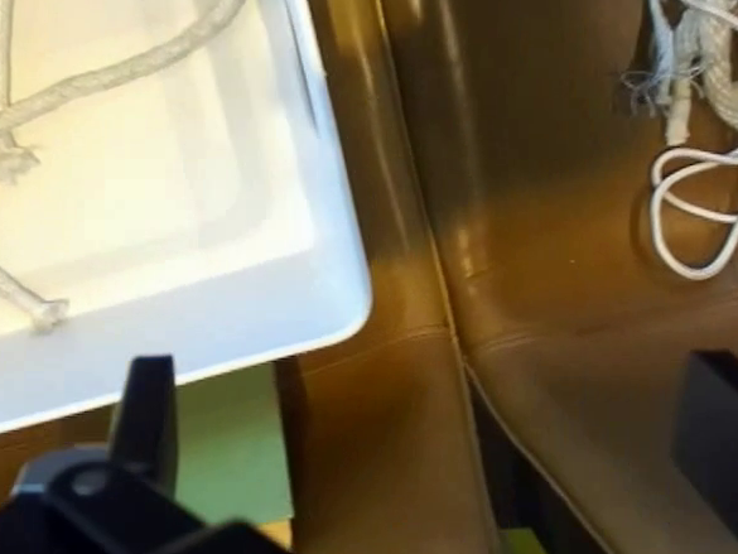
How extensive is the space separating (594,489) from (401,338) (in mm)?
167

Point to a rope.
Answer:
(91,83)

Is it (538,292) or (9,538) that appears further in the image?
(538,292)

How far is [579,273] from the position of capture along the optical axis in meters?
0.68

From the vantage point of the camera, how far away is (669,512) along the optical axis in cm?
51.2

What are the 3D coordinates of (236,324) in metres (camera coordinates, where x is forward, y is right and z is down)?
(0.572, -0.083, 0.030)

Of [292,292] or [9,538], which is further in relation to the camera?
[292,292]

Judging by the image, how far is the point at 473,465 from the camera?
1.802 ft

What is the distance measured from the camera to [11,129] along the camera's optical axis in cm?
59.3

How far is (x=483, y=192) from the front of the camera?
2.160 ft

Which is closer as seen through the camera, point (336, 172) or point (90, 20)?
point (336, 172)

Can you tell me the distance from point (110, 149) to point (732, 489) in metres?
0.53

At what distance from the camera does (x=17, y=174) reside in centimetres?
60.2

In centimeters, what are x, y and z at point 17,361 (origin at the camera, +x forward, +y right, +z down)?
(60.3, -23.8, 5.7)

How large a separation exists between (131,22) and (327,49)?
0.424 feet

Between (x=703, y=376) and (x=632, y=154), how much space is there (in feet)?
1.77

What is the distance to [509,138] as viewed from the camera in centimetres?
65.4

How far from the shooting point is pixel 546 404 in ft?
2.02
